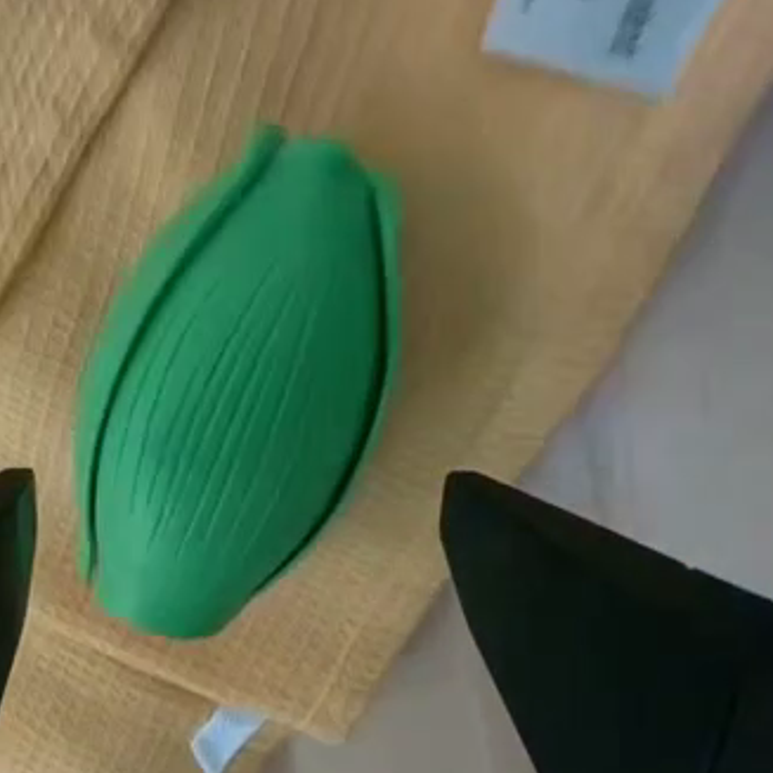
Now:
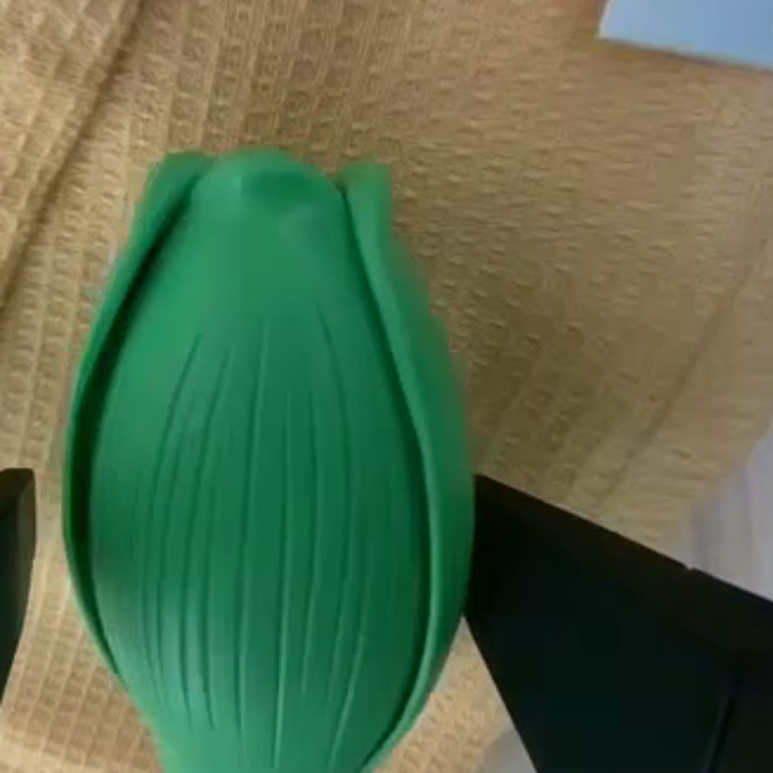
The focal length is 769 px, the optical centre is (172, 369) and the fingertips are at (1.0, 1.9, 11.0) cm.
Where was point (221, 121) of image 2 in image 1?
[219, 90]
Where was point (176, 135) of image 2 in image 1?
[186, 98]
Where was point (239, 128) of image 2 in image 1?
[233, 97]
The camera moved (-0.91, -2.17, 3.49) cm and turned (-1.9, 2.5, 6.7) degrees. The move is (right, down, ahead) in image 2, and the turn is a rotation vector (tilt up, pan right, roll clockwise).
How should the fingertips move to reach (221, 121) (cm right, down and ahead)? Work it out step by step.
Match in image 1: (219, 90)
Lens distortion: small
With the camera's turn undone = (219, 90) rotated by (1.9, -2.5, -6.7) degrees = (151, 59)
Shift in x = 151 - 221 = -70 px
Pixels from centre = 151 - 172 = -21 px
Depth = (focal length · move right - pixels from centre · move ahead) / shift = (769 · (-0.91) - (-21) · 3.49) / (-70) = (-699.79 - (-73.29)) / (-70) = -626.5 / (-70) = 8.9 cm
Right of the camera = (x - centre x) · depth / focal length = (221 - 172) · 8.9 / 769 = 0.6 cm
Down from the camera = (y - centre y) · depth / focal length = (121 - 369) · 8.9 / 769 = -2.9 cm
From the fingertips = (right, down, depth) - fingertips = (0.6, -2.9, 8.9) - (1.0, 1.9, 11.0) = (-0.4, -4.8, -2.1) cm
If I closed now, would that point be between the fingertips? no
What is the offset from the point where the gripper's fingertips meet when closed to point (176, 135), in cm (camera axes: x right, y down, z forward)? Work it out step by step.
Match in image 1: (186, 98)
Lens distortion: small
With the camera's turn undone = (186, 98) rotated by (1.9, -2.5, -6.7) degrees = (119, 71)
Shift in y = 71 - 135 = -64 px
Pixels from centre = 71 - 369 = -298 px
Depth = (focal length · move down - pixels from centre · move ahead) / shift = (769 · (-2.17) - (-298) · 3.49) / (-64) = (-1668.73 - (-1040.02)) / (-64) = -628.71 / (-64) = 9.8 cm
Right of the camera = (x - centre x) · depth / focal length = (176 - 172) · 9.8 / 769 = 0.1 cm
Down from the camera = (y - centre y) · depth / focal length = (135 - 369) · 9.8 / 769 = -3.0 cm
From the fingertips = (right, down, depth) - fingertips = (0.1, -3.0, 9.8) - (1.0, 1.9, 11.0) = (-0.9, -4.9, -1.2) cm
If I closed now, would that point be between the fingertips? no
